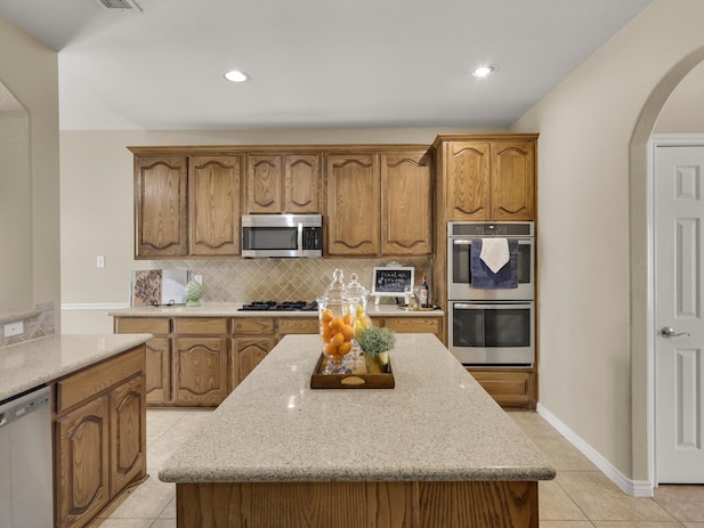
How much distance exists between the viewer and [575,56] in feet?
8.85

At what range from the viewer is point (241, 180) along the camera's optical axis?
3971 millimetres

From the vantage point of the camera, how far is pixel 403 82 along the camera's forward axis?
3097 mm

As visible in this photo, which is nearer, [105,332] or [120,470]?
[120,470]

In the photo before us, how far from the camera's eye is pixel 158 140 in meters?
4.29

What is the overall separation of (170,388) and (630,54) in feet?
13.7

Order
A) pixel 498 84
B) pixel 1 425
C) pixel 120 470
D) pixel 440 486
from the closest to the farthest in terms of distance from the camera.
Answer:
pixel 440 486, pixel 1 425, pixel 120 470, pixel 498 84

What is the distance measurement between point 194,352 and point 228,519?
2898 millimetres

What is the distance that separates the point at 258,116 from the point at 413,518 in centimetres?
362

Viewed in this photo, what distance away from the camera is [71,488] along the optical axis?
1.93 metres

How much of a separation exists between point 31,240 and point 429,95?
2.90m

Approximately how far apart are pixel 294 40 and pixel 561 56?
5.67 ft

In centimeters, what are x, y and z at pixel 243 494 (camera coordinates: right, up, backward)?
(-27, -57, -103)

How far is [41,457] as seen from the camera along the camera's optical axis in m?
1.75

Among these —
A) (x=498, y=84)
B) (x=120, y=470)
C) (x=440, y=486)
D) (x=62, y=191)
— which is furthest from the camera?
(x=62, y=191)

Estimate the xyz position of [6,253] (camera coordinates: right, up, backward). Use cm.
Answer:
(-194, 6, -237)

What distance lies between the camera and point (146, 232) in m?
3.99

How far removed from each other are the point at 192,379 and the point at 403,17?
3.26 m

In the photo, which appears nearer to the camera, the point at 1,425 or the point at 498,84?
the point at 1,425

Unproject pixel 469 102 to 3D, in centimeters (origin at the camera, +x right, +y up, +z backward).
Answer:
(99, 137, -350)

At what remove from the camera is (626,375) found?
2373mm

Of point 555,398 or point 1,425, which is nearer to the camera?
point 1,425

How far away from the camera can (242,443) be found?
1103 millimetres
